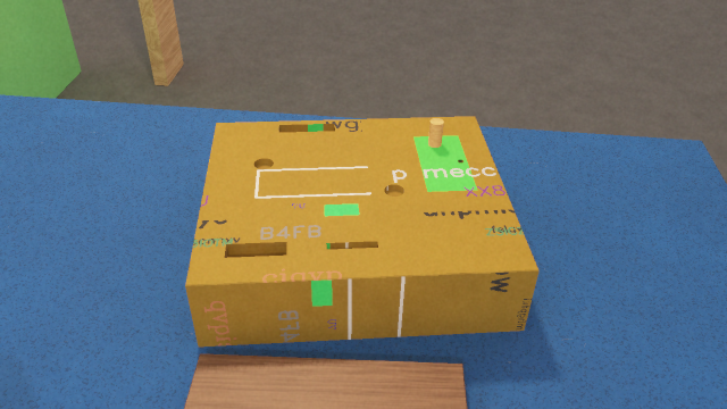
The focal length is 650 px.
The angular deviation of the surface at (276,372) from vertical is 90°.
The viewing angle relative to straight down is 52°.
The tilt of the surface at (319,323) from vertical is 0°.
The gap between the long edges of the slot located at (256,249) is 1.1 centimetres.
